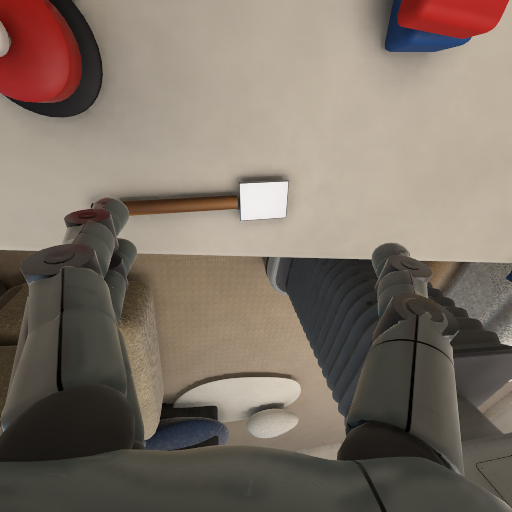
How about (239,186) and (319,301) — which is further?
(319,301)

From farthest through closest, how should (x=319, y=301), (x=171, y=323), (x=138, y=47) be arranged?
(x=171, y=323) → (x=319, y=301) → (x=138, y=47)

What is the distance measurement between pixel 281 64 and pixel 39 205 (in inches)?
12.36

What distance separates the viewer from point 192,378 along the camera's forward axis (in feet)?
6.053

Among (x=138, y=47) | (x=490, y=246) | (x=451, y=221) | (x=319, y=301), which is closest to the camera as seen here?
(x=138, y=47)

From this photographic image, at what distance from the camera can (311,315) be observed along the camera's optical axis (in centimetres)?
85.9

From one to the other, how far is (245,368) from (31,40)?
2.038 m

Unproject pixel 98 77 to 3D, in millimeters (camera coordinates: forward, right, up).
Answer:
(217, -147, 167)

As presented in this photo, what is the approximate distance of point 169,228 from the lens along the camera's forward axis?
313 mm

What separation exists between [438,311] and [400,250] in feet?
0.166

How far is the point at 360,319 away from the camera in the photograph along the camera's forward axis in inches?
23.47

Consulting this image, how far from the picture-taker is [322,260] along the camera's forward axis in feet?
2.660

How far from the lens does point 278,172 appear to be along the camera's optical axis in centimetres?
29.9

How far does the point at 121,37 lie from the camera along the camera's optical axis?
210 mm

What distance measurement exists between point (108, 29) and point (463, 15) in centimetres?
29.4

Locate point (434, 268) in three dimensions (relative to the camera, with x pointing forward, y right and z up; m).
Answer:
(1.237, 0.953, -0.067)

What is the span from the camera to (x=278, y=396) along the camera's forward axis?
210.3cm

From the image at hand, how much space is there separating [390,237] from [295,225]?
17.3 centimetres

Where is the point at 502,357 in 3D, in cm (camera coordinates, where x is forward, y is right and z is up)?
(47.1, 50.1, -20.6)

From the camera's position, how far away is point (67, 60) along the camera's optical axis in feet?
0.609

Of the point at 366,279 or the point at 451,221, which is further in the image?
the point at 366,279

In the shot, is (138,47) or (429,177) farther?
(429,177)

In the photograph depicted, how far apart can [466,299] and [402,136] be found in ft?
4.188
